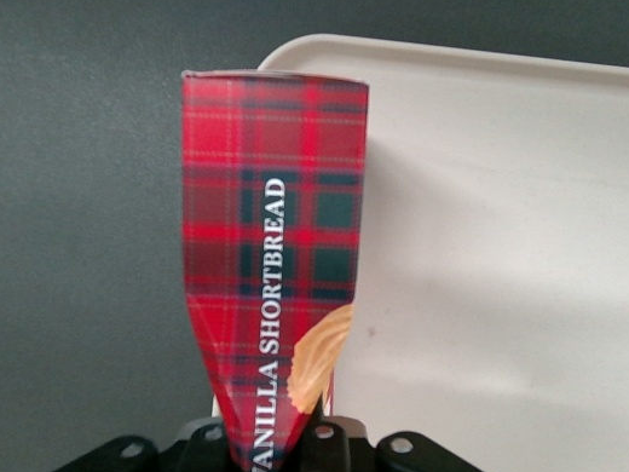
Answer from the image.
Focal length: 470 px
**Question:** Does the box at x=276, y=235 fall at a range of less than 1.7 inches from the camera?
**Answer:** no

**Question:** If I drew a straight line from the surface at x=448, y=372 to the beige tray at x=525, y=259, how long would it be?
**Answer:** 2.5 inches

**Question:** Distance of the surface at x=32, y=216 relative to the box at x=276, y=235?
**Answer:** 6.8 inches

